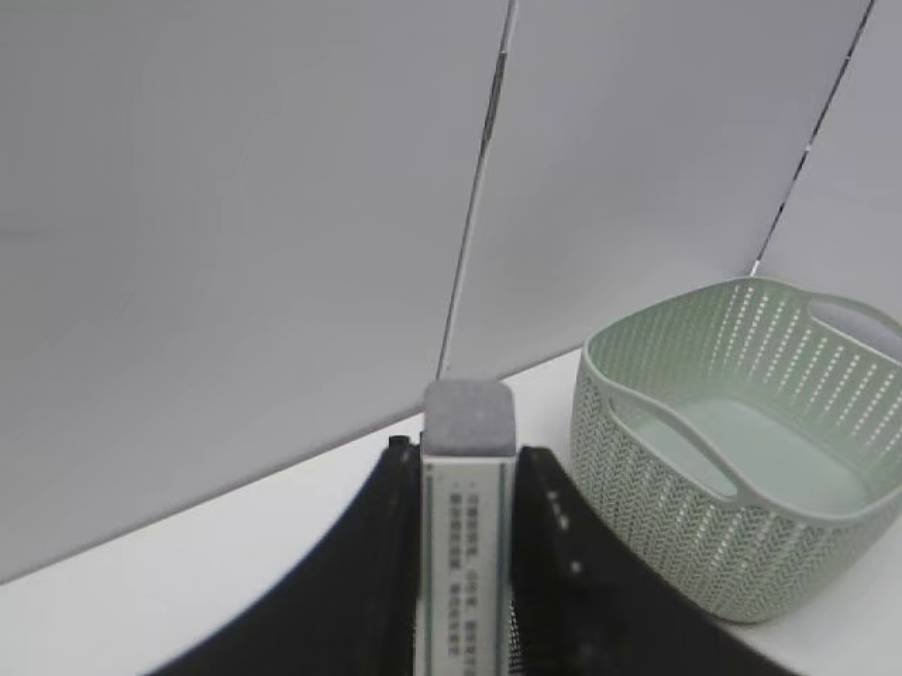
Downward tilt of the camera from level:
32°
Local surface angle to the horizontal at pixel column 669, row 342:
86°
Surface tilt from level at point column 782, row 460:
3°
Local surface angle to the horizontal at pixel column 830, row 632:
0°
